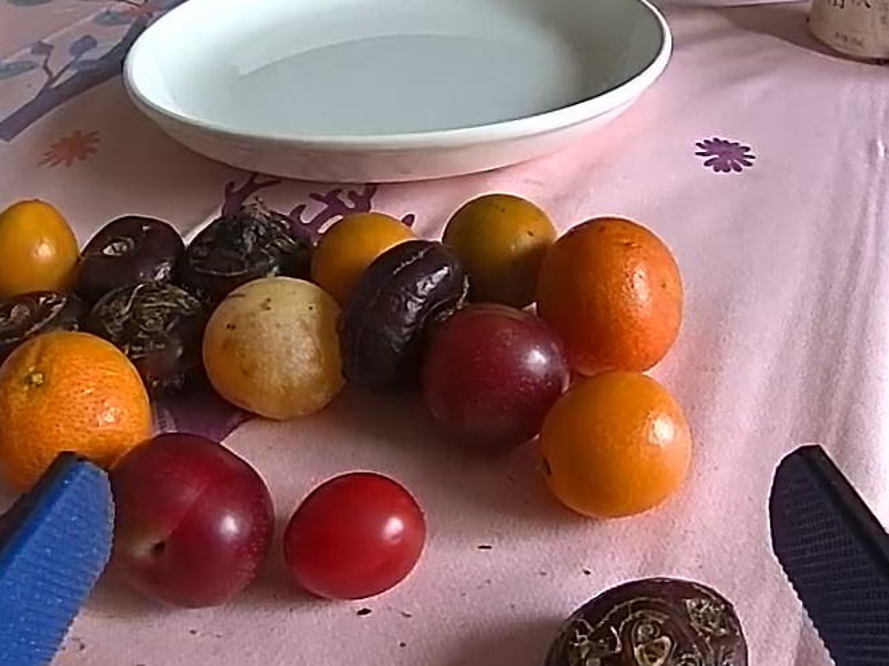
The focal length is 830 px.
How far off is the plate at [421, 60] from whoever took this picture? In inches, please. About 16.5 inches
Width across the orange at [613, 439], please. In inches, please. About 1.4 inches
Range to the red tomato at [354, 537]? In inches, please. About 6.6 inches
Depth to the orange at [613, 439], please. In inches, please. About 7.1 inches
